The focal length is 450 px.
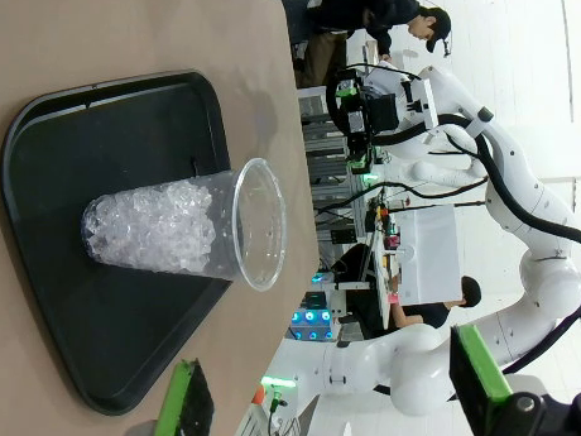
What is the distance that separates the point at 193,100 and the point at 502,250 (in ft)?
14.184

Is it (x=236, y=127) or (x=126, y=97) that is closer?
(x=126, y=97)

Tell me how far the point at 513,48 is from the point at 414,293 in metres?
2.656

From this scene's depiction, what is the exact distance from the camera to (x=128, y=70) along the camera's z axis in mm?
406

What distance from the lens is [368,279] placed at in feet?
9.420

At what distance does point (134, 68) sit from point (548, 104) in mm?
4290

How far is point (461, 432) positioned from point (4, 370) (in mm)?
3204

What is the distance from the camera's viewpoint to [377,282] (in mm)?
2789

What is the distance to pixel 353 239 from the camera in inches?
104.06

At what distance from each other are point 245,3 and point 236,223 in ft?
1.718

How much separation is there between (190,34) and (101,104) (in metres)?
0.197

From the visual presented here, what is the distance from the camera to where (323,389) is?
0.911 m

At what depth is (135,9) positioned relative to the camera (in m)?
0.409

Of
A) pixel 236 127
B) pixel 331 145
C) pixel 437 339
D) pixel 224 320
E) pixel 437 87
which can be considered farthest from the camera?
pixel 331 145

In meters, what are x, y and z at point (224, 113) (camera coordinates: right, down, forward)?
(-0.091, -0.143, 0.606)

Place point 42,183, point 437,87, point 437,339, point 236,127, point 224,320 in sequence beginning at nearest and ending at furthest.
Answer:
point 42,183 → point 224,320 → point 236,127 → point 437,87 → point 437,339

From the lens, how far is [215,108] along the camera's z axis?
1.805 feet

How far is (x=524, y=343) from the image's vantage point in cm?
75.3

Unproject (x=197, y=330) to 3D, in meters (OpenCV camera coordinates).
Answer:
(-0.111, 0.131, 0.519)

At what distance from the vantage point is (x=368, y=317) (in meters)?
2.981

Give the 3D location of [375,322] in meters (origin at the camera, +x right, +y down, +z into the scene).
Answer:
(0.567, 0.702, 2.954)

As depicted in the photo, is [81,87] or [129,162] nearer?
[81,87]

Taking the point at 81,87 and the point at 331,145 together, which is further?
the point at 331,145
